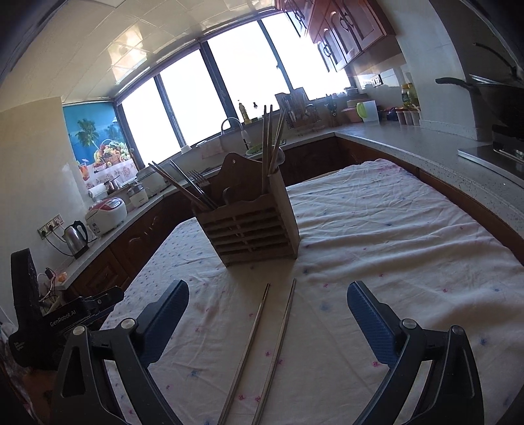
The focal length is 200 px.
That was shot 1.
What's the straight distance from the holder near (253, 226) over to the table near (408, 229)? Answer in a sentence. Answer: I'd say 25.3 centimeters.
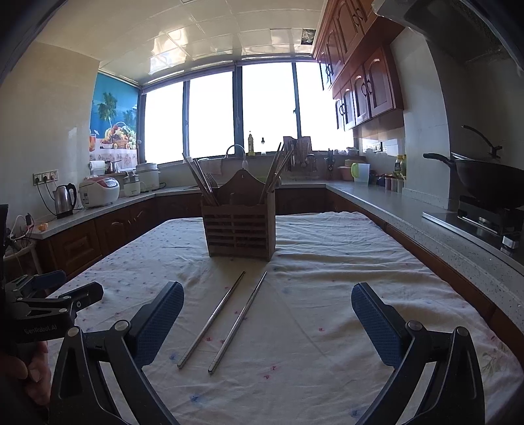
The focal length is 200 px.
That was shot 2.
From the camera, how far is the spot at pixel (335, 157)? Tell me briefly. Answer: Depth: 182.2 centimeters.
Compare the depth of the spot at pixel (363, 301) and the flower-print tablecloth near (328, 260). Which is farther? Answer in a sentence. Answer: That would be the flower-print tablecloth near (328, 260).
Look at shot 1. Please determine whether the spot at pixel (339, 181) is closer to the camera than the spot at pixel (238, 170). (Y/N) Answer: N.
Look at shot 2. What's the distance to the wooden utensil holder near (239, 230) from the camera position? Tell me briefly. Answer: About 40.9 centimeters.
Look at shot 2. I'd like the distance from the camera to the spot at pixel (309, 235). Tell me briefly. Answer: 53.5 centimeters or so.
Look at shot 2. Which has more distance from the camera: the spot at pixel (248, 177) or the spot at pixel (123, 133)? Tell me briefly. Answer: Farther: the spot at pixel (123, 133)
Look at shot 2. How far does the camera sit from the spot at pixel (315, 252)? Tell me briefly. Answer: About 43.3 centimeters from the camera.
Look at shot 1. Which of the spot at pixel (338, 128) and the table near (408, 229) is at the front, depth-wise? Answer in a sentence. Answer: It's the table near (408, 229).
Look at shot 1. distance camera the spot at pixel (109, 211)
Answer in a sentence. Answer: I'd estimate 104.5 centimeters.
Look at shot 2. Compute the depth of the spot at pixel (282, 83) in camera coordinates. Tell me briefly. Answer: 189.3 centimeters, roughly.
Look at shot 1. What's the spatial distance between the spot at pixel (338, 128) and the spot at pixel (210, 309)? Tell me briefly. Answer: Looks like 153.6 centimeters.
